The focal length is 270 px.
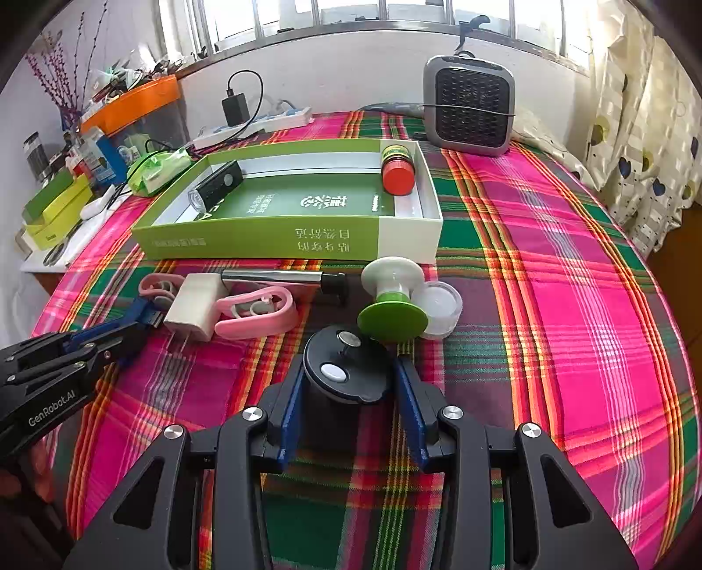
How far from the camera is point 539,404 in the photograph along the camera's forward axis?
0.104 m

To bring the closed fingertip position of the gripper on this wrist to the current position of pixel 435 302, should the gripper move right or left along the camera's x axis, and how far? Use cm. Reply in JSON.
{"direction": "right", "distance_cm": 4.2}

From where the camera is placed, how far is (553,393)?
0.344 ft

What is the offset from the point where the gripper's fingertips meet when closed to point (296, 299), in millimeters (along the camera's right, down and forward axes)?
(-31, -34, 24)

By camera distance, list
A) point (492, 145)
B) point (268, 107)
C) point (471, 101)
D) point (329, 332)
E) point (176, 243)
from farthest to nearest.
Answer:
point (268, 107), point (492, 145), point (471, 101), point (176, 243), point (329, 332)

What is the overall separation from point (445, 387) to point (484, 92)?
0.321 m

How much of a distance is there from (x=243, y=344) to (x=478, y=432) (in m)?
0.126

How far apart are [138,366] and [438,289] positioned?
0.642 ft

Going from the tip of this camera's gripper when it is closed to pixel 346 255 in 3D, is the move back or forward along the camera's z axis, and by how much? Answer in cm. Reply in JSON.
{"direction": "forward", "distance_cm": 4.4}

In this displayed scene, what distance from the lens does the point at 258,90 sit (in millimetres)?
474

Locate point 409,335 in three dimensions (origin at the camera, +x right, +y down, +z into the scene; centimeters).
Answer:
(2.9, 1.9, 12.4)

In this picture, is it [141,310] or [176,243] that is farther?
[176,243]

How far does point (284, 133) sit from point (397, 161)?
0.308 m

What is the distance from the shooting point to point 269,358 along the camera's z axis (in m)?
0.138

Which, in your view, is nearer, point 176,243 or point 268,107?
point 176,243

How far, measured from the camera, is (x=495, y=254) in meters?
0.171

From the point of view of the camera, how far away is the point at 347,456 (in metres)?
0.102

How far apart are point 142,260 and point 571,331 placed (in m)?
0.362

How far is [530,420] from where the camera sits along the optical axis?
0.326 ft

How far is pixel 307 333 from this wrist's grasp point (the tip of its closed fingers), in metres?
0.033

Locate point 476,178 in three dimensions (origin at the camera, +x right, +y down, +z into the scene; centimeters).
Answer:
(13.6, -12.4, 24.6)

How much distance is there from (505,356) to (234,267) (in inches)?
7.37

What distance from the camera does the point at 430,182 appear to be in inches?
6.88

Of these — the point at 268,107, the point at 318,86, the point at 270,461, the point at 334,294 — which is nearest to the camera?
the point at 270,461

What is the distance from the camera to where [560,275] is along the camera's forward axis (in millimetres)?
153

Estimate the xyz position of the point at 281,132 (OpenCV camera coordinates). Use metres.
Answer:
(-0.121, -0.291, 0.412)

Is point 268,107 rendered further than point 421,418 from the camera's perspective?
Yes
